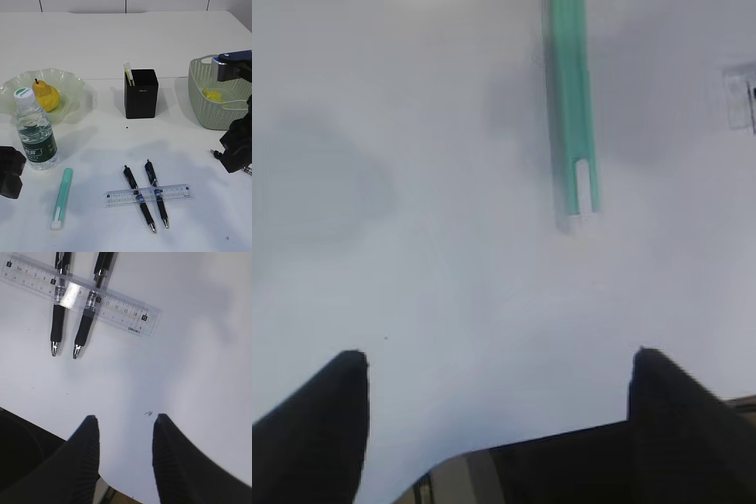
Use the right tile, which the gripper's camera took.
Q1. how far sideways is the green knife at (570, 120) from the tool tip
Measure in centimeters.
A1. 3.4 cm right.

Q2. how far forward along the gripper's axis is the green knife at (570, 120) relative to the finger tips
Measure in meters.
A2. 0.152 m.

